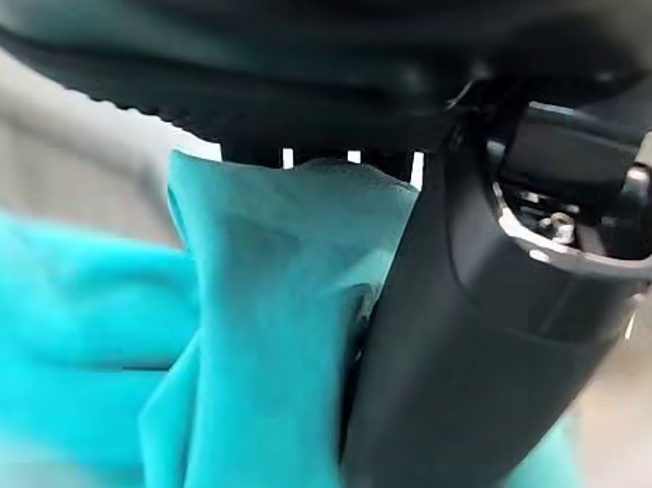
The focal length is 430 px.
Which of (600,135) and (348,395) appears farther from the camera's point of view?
(348,395)

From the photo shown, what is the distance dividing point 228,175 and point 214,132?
0.011 metres

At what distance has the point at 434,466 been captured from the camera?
75 millimetres

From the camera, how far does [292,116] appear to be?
62mm

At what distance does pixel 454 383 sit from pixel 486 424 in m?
0.011

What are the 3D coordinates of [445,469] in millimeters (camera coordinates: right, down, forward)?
(21, 40, 75)

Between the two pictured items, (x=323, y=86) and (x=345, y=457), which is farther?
(x=345, y=457)

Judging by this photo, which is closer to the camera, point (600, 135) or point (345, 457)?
point (600, 135)

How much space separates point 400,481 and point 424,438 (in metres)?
0.012

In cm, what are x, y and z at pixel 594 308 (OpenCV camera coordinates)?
(3.4, 0.8, 5.2)

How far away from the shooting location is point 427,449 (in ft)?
0.239

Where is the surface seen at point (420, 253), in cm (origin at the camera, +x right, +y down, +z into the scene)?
(1.4, 0.1, 6.2)

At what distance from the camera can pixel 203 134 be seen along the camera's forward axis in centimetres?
7.3

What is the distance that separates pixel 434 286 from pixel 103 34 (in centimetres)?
5.2

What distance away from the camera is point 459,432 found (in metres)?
0.070

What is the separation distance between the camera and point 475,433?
0.069 meters

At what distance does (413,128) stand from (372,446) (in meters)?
0.054

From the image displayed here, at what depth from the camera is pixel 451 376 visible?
2.49 inches

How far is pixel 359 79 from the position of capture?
0.054 m

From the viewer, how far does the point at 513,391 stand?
2.45 inches
